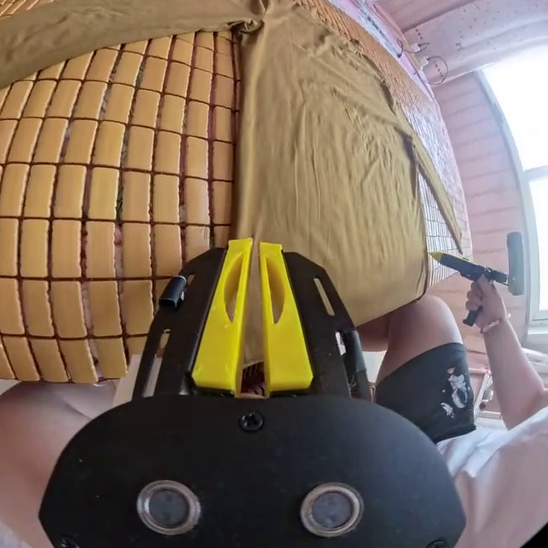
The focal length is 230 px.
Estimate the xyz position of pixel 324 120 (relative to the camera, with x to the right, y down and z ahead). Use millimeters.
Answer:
(76, -214, 274)

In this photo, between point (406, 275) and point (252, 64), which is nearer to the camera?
point (252, 64)

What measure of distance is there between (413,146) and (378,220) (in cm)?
32.8

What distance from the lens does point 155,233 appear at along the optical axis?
0.527 feet

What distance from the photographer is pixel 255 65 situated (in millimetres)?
210

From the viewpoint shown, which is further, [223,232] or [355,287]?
[355,287]

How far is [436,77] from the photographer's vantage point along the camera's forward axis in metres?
1.080

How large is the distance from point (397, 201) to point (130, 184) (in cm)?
42.8

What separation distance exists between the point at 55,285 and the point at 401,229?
1.597 feet

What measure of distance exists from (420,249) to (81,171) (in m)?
0.562

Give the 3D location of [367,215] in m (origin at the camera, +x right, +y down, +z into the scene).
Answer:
(0.144, -0.085, 0.324)

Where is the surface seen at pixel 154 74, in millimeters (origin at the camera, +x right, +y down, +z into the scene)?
(-112, -184, 143)

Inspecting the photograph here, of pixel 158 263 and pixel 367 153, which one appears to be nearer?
pixel 158 263

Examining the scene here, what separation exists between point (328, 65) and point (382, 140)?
0.181 metres

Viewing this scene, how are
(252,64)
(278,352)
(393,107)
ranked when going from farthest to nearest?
(393,107) → (252,64) → (278,352)

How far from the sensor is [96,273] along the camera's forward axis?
0.134 meters

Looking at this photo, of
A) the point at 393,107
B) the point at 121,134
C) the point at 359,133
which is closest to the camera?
the point at 121,134

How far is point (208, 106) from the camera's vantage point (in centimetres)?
18.1

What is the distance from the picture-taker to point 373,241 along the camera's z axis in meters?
0.330

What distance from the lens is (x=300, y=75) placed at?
10.06 inches

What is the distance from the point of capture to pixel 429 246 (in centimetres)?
50.9

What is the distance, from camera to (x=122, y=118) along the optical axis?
0.439 ft

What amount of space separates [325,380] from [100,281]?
157 mm
